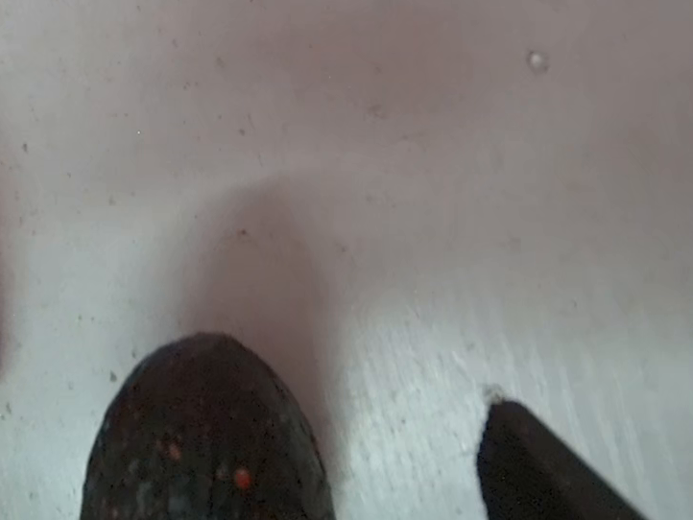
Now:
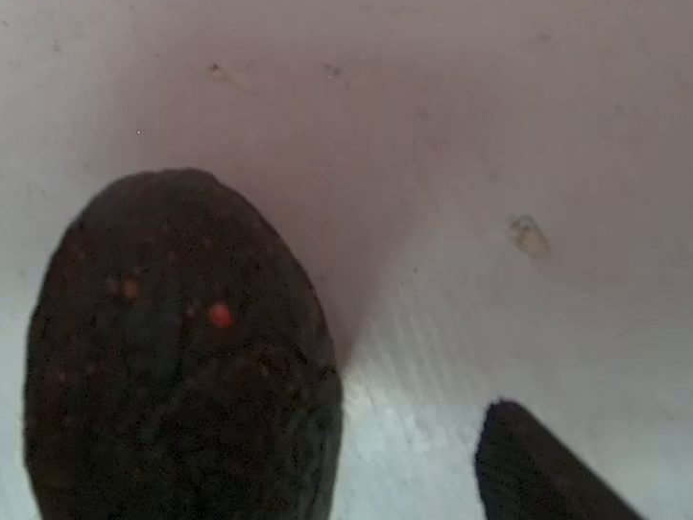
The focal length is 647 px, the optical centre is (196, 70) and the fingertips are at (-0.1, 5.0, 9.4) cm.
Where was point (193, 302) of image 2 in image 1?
[221, 466]
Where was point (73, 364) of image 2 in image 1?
[125, 505]
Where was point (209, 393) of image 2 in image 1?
out of view
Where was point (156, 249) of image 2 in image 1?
[195, 419]
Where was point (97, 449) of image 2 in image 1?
out of view
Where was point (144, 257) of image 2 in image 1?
[185, 425]
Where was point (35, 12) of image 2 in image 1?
[94, 169]
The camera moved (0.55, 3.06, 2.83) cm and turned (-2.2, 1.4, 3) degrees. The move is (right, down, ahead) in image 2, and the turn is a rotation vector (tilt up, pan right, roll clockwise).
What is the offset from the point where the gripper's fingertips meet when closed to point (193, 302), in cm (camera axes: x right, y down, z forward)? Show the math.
Match in image 1: (221, 466)
Lens distortion: small, but non-square pixels can throw off triangulation
Estimated depth: about 9.3 cm
Right of the camera: about 0.0 cm
Down from the camera: about 3.1 cm
From the fingertips = (right, down, depth) - fingertips = (0.0, 3.1, 9.3) - (-0.1, 5.0, 9.4) = (0.1, -1.9, -0.1) cm
Between the fingers? maybe
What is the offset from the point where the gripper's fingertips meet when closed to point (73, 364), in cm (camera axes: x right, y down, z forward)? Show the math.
Match in image 1: (125, 505)
Lens distortion: small, but non-square pixels can throw off triangulation
Estimated depth: about 9.5 cm
Right of the camera: about -1.8 cm
Down from the camera: about 4.0 cm
From the fingertips = (right, down, depth) - fingertips = (-1.8, 4.0, 9.5) - (-0.1, 5.0, 9.4) = (-1.7, -1.0, 0.1) cm
Between the fingers? maybe
